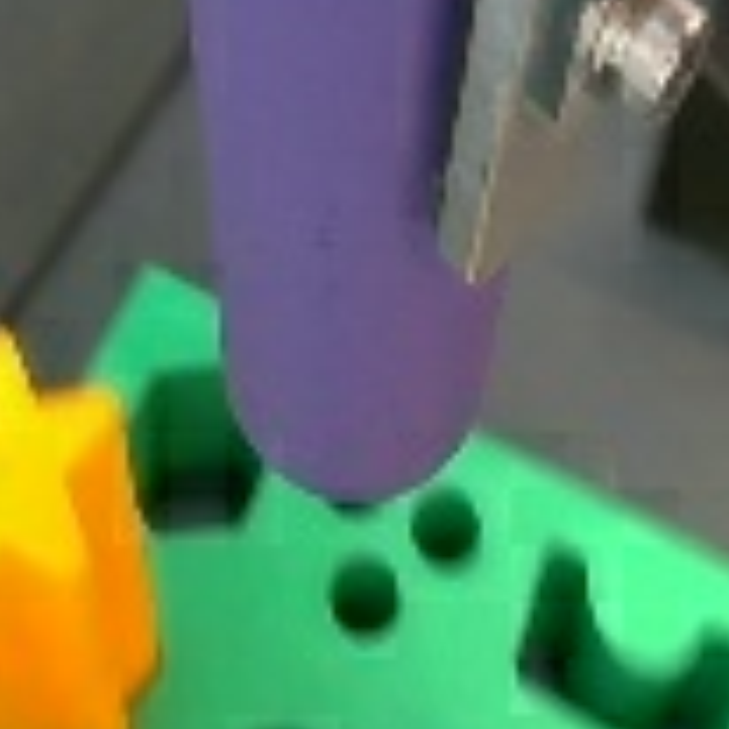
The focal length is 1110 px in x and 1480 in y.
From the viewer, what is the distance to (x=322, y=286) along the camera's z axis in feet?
0.505

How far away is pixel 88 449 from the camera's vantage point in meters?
0.245

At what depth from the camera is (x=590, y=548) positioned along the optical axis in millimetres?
355

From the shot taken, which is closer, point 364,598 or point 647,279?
point 364,598

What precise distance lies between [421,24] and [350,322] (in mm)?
45

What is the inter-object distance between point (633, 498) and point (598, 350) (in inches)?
1.99

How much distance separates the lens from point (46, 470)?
240mm

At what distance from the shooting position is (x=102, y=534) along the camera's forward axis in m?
0.266

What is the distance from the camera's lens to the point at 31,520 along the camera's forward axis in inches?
9.24

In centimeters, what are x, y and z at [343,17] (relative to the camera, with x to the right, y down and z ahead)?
(-0.2, -2.8, 12.0)

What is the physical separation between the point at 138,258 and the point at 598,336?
18.9 centimetres

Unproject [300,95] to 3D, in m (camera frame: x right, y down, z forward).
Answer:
(-0.008, -0.024, 0.130)

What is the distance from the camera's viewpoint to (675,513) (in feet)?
1.379

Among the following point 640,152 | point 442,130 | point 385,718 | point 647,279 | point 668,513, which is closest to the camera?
point 442,130

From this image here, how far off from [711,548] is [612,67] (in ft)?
1.067

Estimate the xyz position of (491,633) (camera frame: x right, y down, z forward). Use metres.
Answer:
(0.037, 0.060, 0.340)

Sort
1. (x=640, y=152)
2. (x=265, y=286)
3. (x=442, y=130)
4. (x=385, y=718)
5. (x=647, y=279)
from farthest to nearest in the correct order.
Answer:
1. (x=640, y=152)
2. (x=647, y=279)
3. (x=385, y=718)
4. (x=265, y=286)
5. (x=442, y=130)

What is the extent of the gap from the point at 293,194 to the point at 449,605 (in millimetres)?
216

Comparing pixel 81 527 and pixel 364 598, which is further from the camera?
pixel 364 598

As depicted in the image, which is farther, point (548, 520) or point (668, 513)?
point (668, 513)

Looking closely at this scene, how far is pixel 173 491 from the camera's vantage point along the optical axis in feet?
1.342

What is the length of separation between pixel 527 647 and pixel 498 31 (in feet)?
0.945

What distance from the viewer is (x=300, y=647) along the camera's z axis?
13.16 inches
